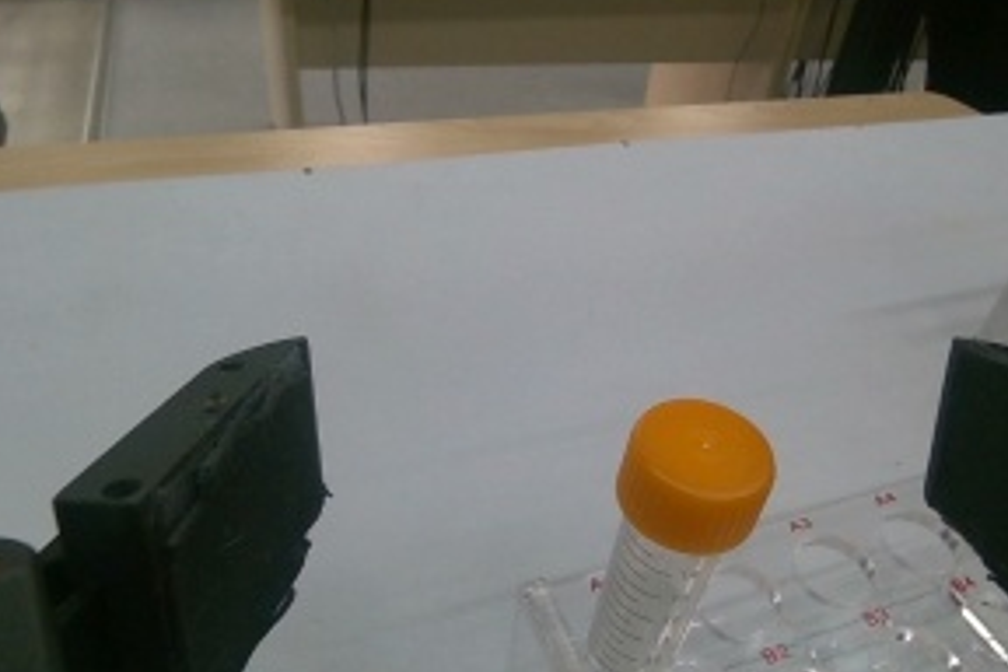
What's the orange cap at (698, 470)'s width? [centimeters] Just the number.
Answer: 2
